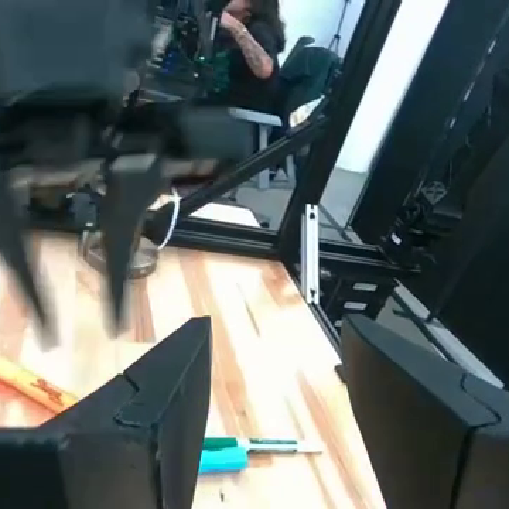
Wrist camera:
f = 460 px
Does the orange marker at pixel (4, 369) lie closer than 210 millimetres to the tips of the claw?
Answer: no
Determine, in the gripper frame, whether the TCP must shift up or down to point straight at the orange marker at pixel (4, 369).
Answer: down
